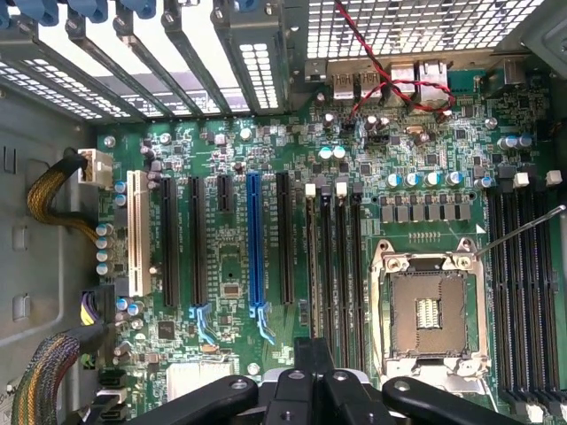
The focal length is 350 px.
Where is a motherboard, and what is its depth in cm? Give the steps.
Pixel: (333, 223)
Opposite edges: (98, 246), (559, 246)
Size in the image = 559 - 98 = 461 px
Actual size ≈ 31.8 cm
Distance = focal length · actual size / size in the image = 350 · 31.8 / 461 = 24.1 cm
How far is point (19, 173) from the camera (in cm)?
19.5
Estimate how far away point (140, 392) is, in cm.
24.7
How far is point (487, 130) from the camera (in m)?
0.241
